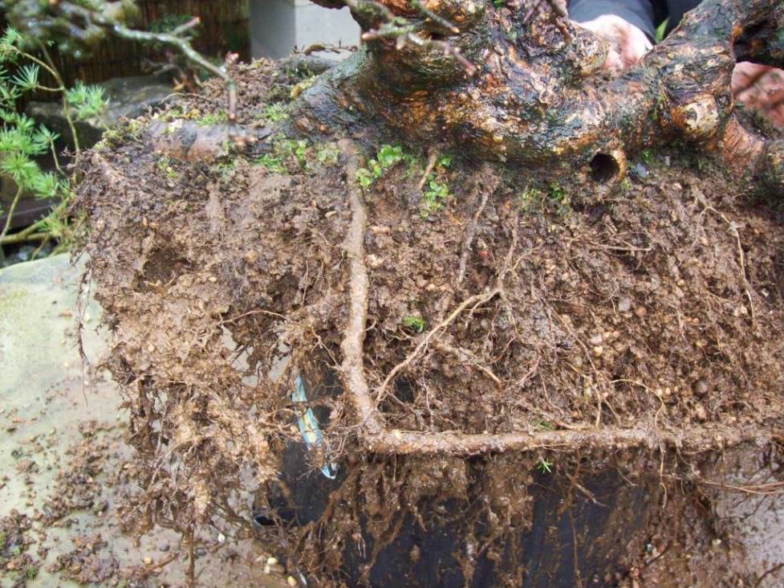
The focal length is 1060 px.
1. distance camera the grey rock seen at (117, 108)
1.72 m.
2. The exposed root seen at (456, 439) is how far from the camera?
0.74 m.
